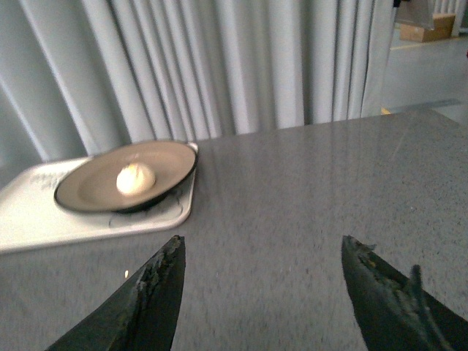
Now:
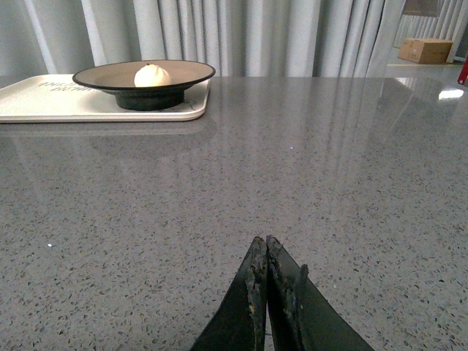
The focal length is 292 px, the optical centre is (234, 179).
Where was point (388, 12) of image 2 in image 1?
[375, 52]
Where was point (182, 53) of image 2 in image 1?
[167, 122]
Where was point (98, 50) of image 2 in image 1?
[83, 132]
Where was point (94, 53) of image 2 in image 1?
[81, 135]
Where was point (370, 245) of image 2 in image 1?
out of view
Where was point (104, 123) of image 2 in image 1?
[91, 241]
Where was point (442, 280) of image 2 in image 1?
out of view
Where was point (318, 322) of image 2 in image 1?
on the gripper
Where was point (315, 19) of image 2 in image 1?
[298, 69]
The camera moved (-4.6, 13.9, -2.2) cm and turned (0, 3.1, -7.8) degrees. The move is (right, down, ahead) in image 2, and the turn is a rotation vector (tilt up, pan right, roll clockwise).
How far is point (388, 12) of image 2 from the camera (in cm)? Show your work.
Match in image 1: (375, 52)
Lens distortion: small
With the camera's turn undone = (375, 52) rotated by (0, -3.1, 7.8) degrees = (371, 74)
Shift in y = 74 - 12 = 62 px
Pixels from centre = 74 - 179 = -105 px
Depth = (focal length * move down - pixels from centre * move ahead) / shift = (292 * 13.9 - (-105) * (-2.2)) / 62 = (4058.8 - 231) / 62 = 3827.8 / 62 = 61.7 cm
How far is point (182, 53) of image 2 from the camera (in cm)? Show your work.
Match in image 1: (167, 122)
Lens distortion: small
With the camera's turn undone = (167, 122) rotated by (0, -3.1, 7.8) degrees = (159, 111)
Shift in y = 111 - 53 = 58 px
Pixels from centre = 111 - 179 = -68 px
Depth = (focal length * move down - pixels from centre * move ahead) / shift = (292 * 13.9 - (-68) * (-2.2)) / 58 = (4058.8 - 149.6) / 58 = 3909.2 / 58 = 67.4 cm
